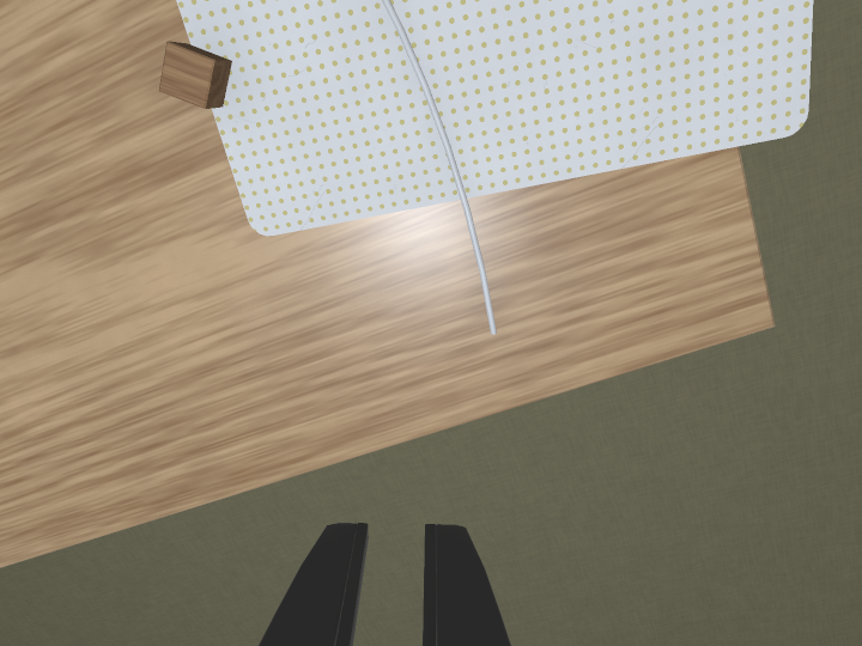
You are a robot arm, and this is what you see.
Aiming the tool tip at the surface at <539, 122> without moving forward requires 0.073 meters right and 0.067 meters up.
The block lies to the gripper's left.
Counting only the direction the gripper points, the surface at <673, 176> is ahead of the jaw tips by 0.283 meters.
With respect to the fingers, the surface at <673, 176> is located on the right.
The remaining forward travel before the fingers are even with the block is 0.268 meters.
